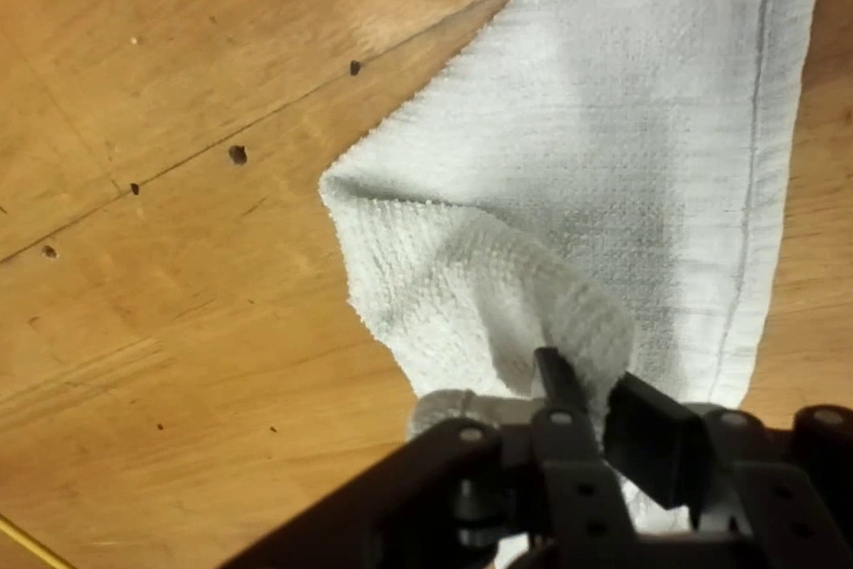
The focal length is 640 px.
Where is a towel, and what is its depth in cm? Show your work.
Position in the image: (555, 201)
Edge pixels: (345, 153), (782, 212)
Size in pixels = sqrt((782 - 345)^2 + (212 - 153)^2) = 441 px
Actual size ≈ 17.8 cm
Distance from the camera = focal length * actual size / size in pixels = 640 * 17.8 / 441 = 25.8 cm
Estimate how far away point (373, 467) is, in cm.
11.0
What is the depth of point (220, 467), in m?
0.442
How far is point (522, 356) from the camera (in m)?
0.203
